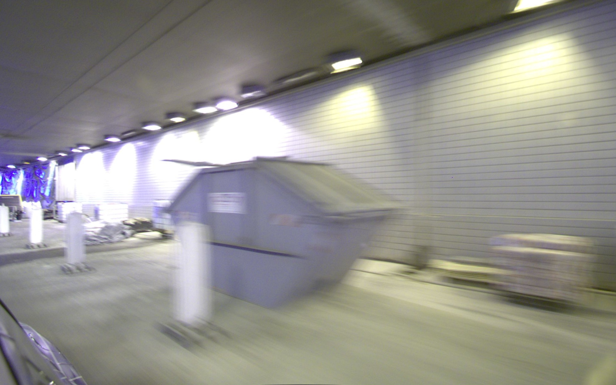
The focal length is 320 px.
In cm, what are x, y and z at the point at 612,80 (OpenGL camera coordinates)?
(451, 157, -466)

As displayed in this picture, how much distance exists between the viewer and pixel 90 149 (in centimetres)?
1873

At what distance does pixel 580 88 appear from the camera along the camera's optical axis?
488 centimetres

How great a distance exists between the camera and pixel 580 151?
487 centimetres

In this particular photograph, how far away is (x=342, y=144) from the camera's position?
7.80m

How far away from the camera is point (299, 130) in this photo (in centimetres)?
877

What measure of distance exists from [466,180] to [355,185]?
8.77ft

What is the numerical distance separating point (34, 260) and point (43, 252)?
1.43m

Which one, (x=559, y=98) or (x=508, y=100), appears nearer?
(x=559, y=98)

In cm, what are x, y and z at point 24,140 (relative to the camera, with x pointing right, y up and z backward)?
(-1421, 255, -1634)

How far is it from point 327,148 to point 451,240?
3.59 meters

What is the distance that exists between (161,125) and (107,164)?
23.1 ft

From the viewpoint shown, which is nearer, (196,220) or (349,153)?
(196,220)

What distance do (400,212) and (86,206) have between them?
2135cm

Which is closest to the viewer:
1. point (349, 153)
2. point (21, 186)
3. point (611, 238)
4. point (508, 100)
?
point (611, 238)

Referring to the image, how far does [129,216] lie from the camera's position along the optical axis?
1586 centimetres

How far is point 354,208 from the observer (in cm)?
355

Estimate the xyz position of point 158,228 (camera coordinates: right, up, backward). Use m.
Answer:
(-5.15, -1.29, -11.36)

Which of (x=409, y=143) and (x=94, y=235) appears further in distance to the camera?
(x=94, y=235)

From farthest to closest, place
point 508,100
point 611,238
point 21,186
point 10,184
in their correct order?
1. point 10,184
2. point 21,186
3. point 508,100
4. point 611,238

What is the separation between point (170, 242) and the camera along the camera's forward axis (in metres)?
10.6

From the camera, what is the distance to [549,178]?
512cm

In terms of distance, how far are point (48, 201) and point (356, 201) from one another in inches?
1146
